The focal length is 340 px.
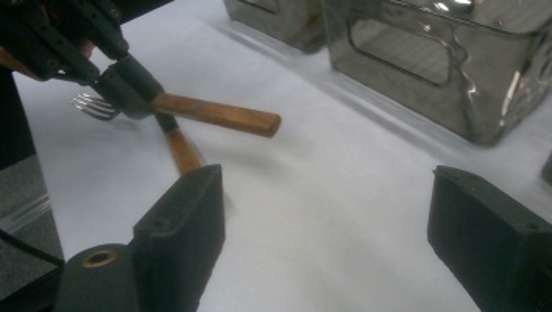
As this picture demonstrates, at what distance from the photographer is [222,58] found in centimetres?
34.8

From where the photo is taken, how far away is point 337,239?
0.19 m

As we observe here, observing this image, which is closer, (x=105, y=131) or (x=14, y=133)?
(x=105, y=131)

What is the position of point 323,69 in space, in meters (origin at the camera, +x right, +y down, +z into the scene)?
(0.042, -0.076, 0.297)

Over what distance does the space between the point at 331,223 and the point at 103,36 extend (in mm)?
200

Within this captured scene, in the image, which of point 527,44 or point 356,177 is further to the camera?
point 356,177

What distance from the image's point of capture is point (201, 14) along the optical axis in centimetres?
43.0

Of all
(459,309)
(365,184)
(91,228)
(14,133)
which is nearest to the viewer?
(459,309)

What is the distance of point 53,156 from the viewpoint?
0.979ft

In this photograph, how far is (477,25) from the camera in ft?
0.53

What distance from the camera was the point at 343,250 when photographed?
0.18 meters

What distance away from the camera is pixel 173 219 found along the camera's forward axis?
2.78 inches

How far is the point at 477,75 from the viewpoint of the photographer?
0.17 meters

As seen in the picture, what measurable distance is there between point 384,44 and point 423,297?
0.17m

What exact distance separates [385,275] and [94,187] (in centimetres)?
21.6

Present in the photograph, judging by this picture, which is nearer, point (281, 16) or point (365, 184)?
point (365, 184)

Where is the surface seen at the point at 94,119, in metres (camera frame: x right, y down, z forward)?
(-0.167, -0.034, 0.324)

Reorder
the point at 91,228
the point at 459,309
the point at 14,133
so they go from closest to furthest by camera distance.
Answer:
the point at 459,309 < the point at 91,228 < the point at 14,133

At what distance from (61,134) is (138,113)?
11.4cm

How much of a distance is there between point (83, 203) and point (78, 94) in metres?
0.16

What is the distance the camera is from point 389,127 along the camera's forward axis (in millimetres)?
233

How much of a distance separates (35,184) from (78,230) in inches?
53.32

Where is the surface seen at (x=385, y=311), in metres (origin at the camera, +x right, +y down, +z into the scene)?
(0.052, 0.073, 0.155)
